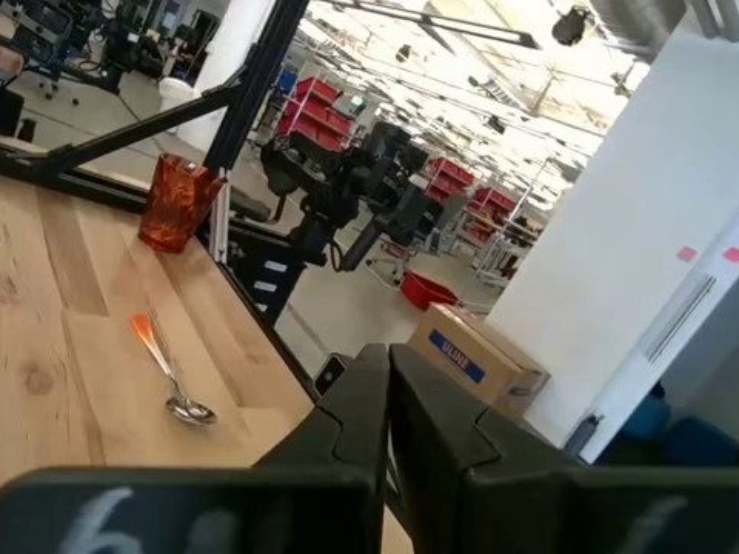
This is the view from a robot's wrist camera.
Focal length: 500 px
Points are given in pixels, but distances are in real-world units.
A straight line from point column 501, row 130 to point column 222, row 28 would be 2.45 m long.
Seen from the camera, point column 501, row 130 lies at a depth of 4.21 m.
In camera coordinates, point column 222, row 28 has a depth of 4.04 m.
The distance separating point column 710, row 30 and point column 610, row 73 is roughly 1.14 m.
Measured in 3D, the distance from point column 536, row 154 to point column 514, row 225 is 0.59 m.
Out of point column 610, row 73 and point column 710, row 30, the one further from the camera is point column 610, row 73.
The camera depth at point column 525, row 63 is 4.13 m.
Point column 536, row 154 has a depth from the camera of 4.09 m.
